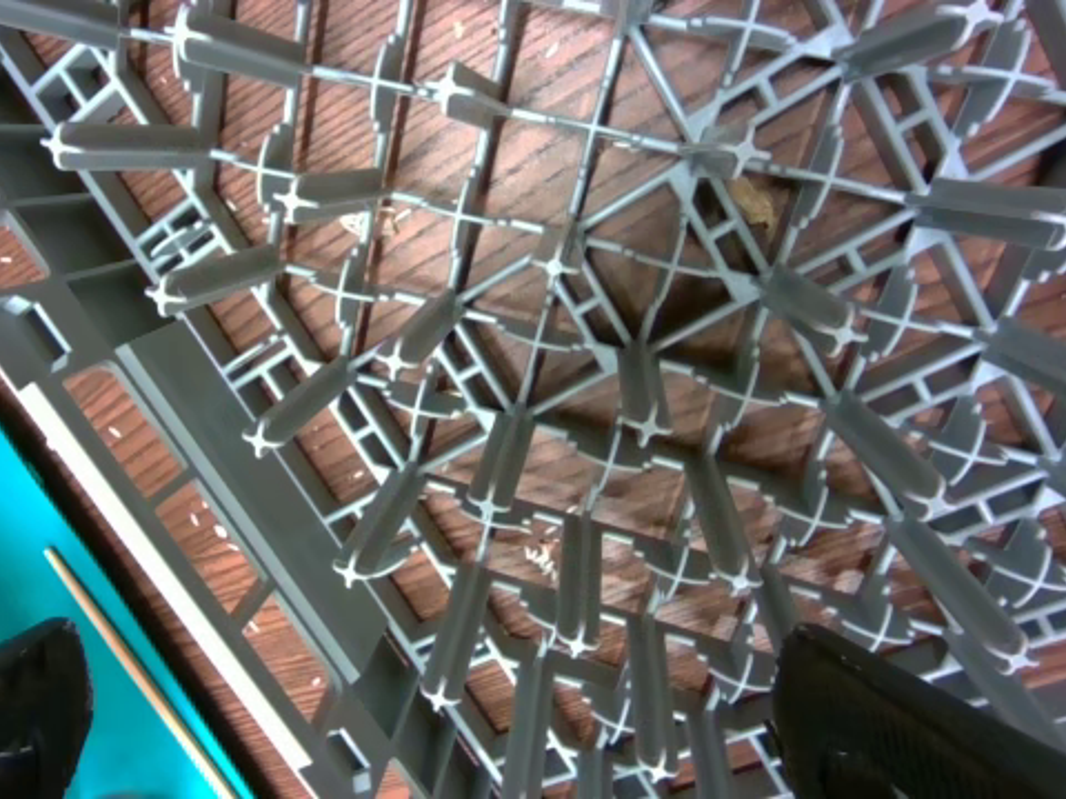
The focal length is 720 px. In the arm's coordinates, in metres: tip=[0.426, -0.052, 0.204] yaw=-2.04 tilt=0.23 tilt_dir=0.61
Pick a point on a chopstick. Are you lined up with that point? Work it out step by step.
Chopstick: pixel (107, 631)
Where the gripper would land: (533, 332)
Offset right in the picture ≈ -0.219 m
Offset up in the picture ≈ -0.178 m
Picture right, in the arm's axes = (cos(yaw), sin(yaw)) = (cos(-2.04), sin(-2.04)) = (-0.452, -0.892)
Picture up, in the arm's axes = (-sin(yaw), cos(yaw)) = (0.892, -0.452)
Move = offset right · picture right + offset up · picture up = -0.219 · (-0.452, -0.892) + (-0.178) · (0.892, -0.452) = (-0.060, 0.276) m
New position = tip + move = (0.426, -0.052) + (-0.060, 0.276) = (0.366, 0.224) m
Distance to move = √((-0.060)² + 0.276²) = 0.282 m
Lined up (within 0.02 m)? 0.282 ≥ 0.02, so no
